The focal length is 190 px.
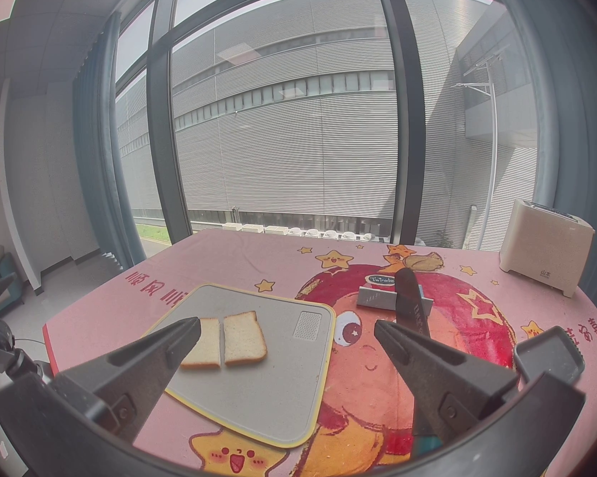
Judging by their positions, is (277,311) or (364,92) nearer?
(277,311)

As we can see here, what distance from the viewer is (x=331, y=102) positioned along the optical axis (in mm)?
709

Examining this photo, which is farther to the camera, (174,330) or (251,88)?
(251,88)

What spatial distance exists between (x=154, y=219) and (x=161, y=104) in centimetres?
100.9

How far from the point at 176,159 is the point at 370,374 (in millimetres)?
1516

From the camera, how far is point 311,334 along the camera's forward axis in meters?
0.231

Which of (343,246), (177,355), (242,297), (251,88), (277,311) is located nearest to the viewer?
(177,355)

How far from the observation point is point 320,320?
0.827ft

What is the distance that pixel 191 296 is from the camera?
29.7 cm

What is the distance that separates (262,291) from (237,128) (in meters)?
0.944

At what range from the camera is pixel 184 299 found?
0.946ft

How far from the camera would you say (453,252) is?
397 millimetres

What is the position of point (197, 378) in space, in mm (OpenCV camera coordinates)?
(-112, 161, 164)

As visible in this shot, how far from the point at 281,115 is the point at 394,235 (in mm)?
781

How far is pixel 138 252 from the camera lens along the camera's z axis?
1.387 m

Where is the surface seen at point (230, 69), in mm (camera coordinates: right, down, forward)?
(-366, -935, 751)

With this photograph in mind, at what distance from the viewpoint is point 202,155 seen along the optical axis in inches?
40.68

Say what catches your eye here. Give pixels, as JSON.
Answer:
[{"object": "dark tray", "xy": [548, 354]}]
